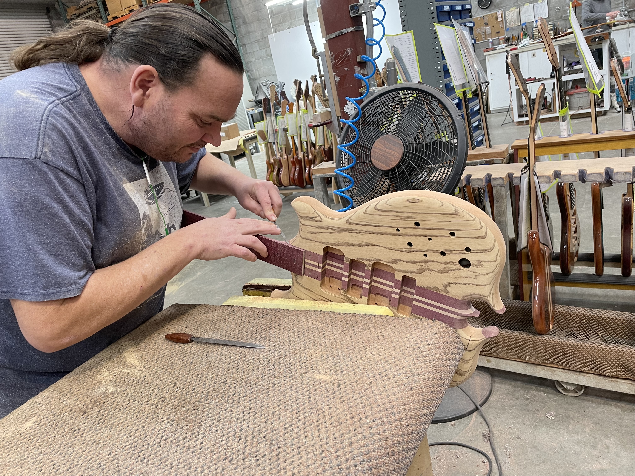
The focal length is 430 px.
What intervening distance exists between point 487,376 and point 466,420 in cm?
26

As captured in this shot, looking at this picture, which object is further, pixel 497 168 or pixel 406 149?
pixel 497 168

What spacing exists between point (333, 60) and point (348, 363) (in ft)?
3.98

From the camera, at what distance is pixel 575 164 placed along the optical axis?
167 centimetres

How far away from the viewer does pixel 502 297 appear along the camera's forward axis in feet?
6.21

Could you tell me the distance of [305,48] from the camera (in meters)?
8.23

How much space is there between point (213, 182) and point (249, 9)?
880cm

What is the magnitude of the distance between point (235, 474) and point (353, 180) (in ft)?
2.71

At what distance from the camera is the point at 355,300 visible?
0.96 metres

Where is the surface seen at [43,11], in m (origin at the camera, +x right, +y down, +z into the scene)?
(-5.19, -4.29, 8.18)

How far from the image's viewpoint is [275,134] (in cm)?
457

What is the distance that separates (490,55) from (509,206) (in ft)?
13.8

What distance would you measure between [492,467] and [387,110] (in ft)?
3.81

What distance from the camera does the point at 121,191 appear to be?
2.90 feet

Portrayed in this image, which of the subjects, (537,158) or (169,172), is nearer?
(169,172)

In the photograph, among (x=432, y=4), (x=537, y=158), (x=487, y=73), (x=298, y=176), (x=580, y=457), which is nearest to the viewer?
(x=580, y=457)

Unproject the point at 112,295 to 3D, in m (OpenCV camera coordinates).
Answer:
(-0.36, 0.10, 0.76)

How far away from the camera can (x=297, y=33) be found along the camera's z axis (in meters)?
8.23

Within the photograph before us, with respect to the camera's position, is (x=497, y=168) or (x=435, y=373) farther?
(x=497, y=168)

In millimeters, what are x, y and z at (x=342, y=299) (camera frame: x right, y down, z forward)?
(56, 140, 983)

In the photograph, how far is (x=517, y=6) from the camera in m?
7.45

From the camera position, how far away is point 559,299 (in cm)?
215

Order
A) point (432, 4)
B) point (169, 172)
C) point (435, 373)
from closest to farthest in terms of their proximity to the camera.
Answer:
point (435, 373)
point (169, 172)
point (432, 4)
